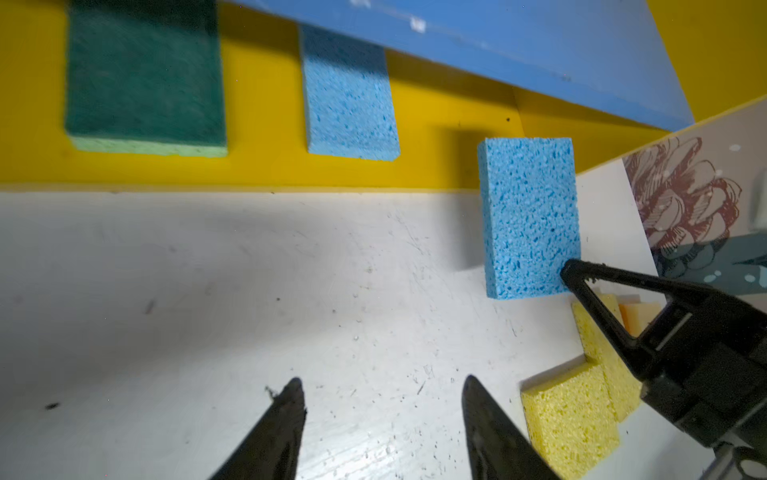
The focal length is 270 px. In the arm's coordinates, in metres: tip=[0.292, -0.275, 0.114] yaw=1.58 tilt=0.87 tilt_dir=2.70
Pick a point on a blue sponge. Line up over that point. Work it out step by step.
Blue sponge: at (525, 167)
Going straight down, the gripper lands at: (308, 358)
Gap right in the picture ≈ 0.146 m
Gap up in the picture ≈ 0.132 m
Picture right, in the arm's axes = (cos(yaw), sin(yaw)) = (cos(1.58), sin(1.58)) = (-0.009, 1.000)
Picture up, in the arm's axes = (-sin(yaw), cos(yaw)) = (-1.000, -0.009)
Move = gap right × picture right + gap up × picture up = 0.146 × (-0.009, 1.000) + 0.132 × (-1.000, -0.009) = (-0.133, 0.145) m
New position = tip + move = (0.292, -0.275) + (-0.133, 0.145) = (0.159, -0.130) m
Distance to move = √((-0.133)² + 0.145²) = 0.197 m
Lined up already (within 0.02 m)? 0.197 ≥ 0.02, so no
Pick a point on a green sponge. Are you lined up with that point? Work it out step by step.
Green sponge: at (145, 84)
Going straight down, the gripper lands at: (308, 358)
Gap right in the picture ≈ -0.108 m
Gap up in the picture ≈ 0.140 m
Picture right, in the arm's axes = (cos(yaw), sin(yaw)) = (cos(1.58), sin(1.58)) = (-0.009, 1.000)
Picture up, in the arm's axes = (-sin(yaw), cos(yaw)) = (-1.000, -0.009)
Move = gap right × picture right + gap up × picture up = -0.108 × (-0.009, 1.000) + 0.140 × (-1.000, -0.009) = (-0.139, -0.109) m
New position = tip + move = (0.292, -0.275) + (-0.139, -0.109) = (0.153, -0.384) m
Distance to move = √((-0.139)² + (-0.109)²) = 0.177 m
Lined up (within 0.02 m)? 0.177 ≥ 0.02, so no
